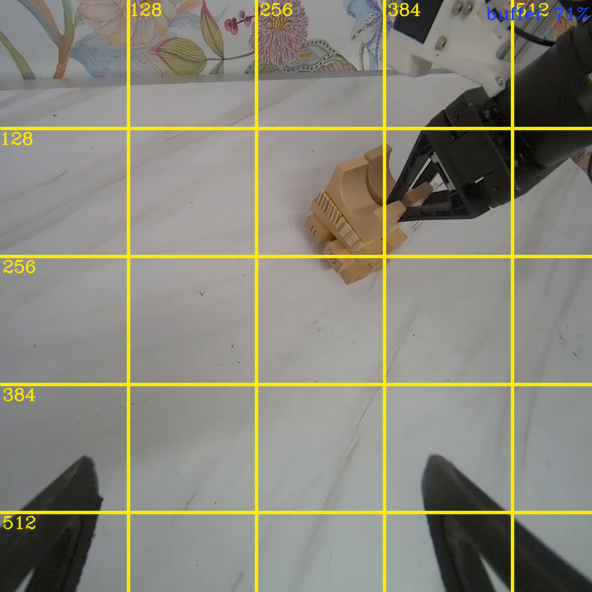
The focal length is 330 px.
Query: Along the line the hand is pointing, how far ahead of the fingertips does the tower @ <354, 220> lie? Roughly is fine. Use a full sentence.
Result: The approach-axis offset between the TCP and the tower @ <354, 220> is 21 cm.
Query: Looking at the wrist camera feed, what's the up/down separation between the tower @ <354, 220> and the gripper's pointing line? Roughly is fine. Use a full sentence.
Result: On the wrist cam picture, the tower @ <354, 220> is away from where the fingers aim, vertically, by 1 cm up.
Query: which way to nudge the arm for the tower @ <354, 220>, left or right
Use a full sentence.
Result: Relative to the end effector, the tower @ <354, 220> falls on the right.
